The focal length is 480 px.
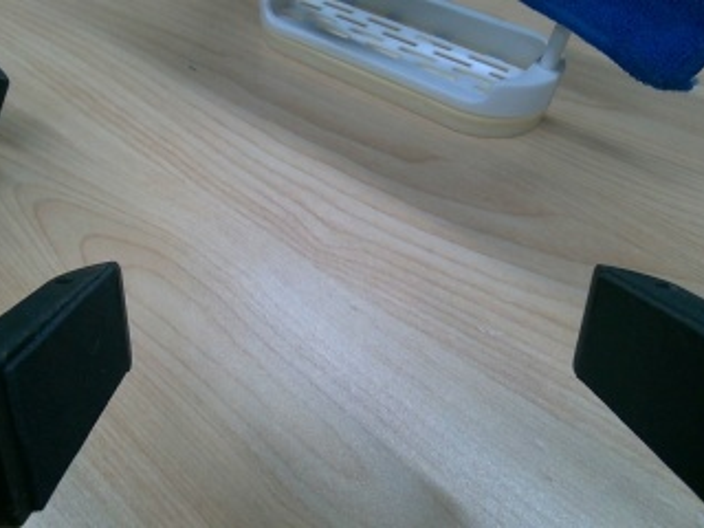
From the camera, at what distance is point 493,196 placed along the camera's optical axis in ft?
0.66

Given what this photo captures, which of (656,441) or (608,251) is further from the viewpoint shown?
(608,251)

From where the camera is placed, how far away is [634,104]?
10.17 inches

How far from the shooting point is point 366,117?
0.753ft

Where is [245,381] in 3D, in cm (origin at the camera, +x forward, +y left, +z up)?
(13.9, 3.2, -3.5)

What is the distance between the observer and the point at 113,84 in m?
0.23

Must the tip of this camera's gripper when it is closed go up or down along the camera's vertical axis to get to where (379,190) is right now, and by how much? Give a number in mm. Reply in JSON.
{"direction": "up", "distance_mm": 37}

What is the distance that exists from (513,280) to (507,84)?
0.09 meters

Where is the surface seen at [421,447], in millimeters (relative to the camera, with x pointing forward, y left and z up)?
(133, -19, -51)

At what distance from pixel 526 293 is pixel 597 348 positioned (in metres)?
0.08

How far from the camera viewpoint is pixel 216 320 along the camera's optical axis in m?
0.15

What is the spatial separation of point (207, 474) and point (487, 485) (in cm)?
7.4

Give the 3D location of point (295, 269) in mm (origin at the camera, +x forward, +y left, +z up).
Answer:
(167, 20, -2)

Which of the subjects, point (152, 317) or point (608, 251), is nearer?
point (152, 317)

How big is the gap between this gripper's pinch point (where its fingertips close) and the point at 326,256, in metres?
0.06

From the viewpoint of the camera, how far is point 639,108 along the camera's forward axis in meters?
0.26

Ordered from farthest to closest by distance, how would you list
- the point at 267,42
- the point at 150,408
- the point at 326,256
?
the point at 267,42, the point at 326,256, the point at 150,408

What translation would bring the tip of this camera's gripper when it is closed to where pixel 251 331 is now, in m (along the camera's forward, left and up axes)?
(0.037, 0.031, -0.015)

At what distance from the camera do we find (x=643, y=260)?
187 millimetres

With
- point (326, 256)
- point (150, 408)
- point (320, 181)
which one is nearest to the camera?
point (150, 408)

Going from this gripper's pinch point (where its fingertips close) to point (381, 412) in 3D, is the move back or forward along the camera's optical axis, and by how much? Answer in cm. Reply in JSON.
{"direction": "forward", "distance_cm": 2.5}

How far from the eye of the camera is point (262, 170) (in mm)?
199

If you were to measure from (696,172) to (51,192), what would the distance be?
275 millimetres

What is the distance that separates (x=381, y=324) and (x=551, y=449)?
0.06 m

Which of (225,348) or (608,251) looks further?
(608,251)

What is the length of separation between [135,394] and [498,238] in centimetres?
13.8

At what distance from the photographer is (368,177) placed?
7.95 inches
